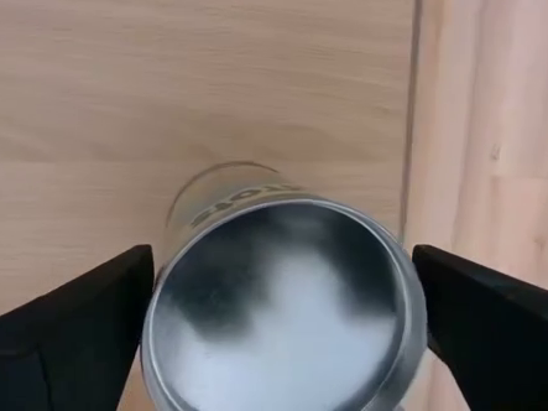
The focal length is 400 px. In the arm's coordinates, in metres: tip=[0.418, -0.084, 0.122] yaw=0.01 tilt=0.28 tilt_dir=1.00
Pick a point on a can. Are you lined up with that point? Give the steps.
Can: pixel (285, 306)
Spot straight below the gripper: (289, 258)
Offset right in the image ≈ -0.004 m
Offset up in the image ≈ -0.008 m
Image right, in the arm's axes = (cos(yaw), sin(yaw)) = (cos(0.01), sin(0.01)) = (1.000, 0.010)
Image up, in the arm's axes = (-sin(yaw), cos(yaw)) = (-0.010, 1.000)
Move = offset right × image right + offset up × image up = -0.004 × (1.000, 0.010) + (-0.008) × (-0.010, 1.000) = (-0.004, -0.008) m
New position = tip + move = (0.418, -0.084) + (-0.004, -0.008) = (0.414, -0.092) m
Length of the move = √((-0.004)² + (-0.008)²) = 0.009 m
Lined up (within 0.02 m)? 0.009 < 0.02, so yes
